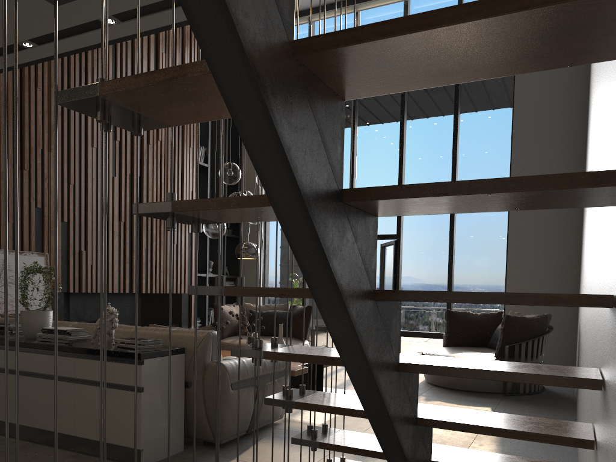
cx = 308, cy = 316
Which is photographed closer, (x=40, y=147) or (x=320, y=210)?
(x=320, y=210)

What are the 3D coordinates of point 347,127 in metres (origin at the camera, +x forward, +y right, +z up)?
(9.08, 0.68, 3.27)

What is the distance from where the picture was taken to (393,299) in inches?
54.2

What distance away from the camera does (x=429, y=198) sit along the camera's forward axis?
3.61 ft

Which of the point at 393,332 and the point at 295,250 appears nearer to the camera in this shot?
the point at 295,250

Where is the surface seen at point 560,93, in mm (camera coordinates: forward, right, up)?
(7348, 3530, 3115)

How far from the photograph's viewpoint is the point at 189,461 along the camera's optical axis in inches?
132

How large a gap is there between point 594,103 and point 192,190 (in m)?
5.88

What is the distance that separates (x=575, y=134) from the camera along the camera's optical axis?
7285 millimetres

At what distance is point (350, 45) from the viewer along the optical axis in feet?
2.95

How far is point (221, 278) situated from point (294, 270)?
7.99 m

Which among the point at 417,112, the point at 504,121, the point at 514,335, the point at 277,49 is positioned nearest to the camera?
the point at 277,49

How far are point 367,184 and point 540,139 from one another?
2.73 metres

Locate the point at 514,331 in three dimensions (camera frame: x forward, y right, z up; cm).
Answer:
(575, 225, -16)

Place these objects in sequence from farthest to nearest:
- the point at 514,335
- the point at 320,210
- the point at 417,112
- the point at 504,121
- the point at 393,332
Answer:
the point at 417,112
the point at 504,121
the point at 514,335
the point at 393,332
the point at 320,210

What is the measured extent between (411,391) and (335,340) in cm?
54

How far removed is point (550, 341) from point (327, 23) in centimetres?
651

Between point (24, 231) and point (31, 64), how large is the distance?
99.5 inches

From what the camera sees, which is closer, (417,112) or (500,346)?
(500,346)

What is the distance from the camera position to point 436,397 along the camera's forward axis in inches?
219

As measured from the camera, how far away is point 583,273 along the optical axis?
4.75 m

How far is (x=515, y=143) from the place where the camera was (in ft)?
25.1

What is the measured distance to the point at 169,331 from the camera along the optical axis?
148 centimetres
